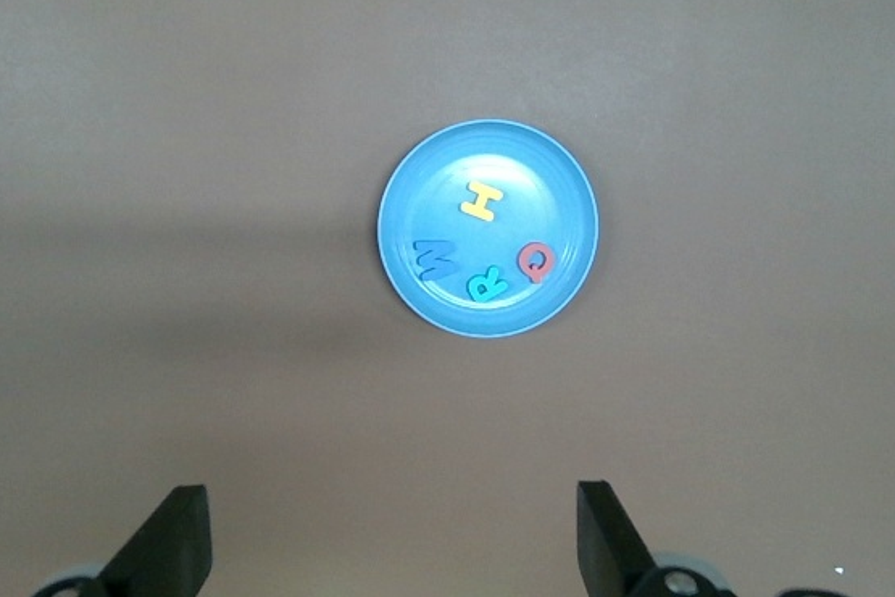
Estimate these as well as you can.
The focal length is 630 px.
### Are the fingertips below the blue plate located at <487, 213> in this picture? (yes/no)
yes

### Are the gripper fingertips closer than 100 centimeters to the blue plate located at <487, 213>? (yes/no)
yes

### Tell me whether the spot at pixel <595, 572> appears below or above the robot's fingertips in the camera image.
below

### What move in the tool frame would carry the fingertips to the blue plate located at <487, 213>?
6.3 centimeters to the right, 5.8 centimeters up, 41.9 centimeters forward

